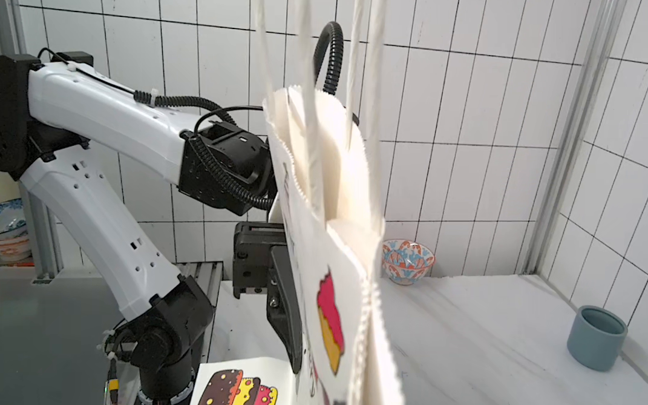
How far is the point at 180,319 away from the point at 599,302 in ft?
2.473

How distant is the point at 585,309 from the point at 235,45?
719 mm

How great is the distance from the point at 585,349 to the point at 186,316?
617 millimetres

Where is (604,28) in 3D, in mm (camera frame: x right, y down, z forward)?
(532, -308, 720)

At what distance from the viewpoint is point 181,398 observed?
540 mm

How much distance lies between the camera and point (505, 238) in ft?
2.976

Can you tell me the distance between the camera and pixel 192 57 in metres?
0.671

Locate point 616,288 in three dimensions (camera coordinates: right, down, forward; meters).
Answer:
(0.546, 0.149, 0.717)

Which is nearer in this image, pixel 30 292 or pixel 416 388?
pixel 416 388

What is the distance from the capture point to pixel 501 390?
0.595 meters

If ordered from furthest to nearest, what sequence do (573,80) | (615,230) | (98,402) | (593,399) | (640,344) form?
1. (573,80)
2. (615,230)
3. (640,344)
4. (593,399)
5. (98,402)

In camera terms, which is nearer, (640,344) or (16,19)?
(16,19)

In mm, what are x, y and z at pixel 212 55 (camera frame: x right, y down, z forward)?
(-179, -223, 674)

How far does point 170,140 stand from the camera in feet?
1.311

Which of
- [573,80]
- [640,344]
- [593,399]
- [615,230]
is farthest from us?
[573,80]

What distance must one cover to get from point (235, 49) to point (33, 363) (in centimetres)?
51.2

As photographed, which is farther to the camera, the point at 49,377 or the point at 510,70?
the point at 510,70

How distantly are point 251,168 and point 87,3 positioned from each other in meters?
0.440

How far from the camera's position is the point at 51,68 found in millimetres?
429

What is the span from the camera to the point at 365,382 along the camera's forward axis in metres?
0.083

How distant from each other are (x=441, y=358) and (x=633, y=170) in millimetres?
466

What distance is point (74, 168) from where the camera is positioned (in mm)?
470

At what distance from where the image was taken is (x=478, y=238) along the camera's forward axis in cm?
89.9
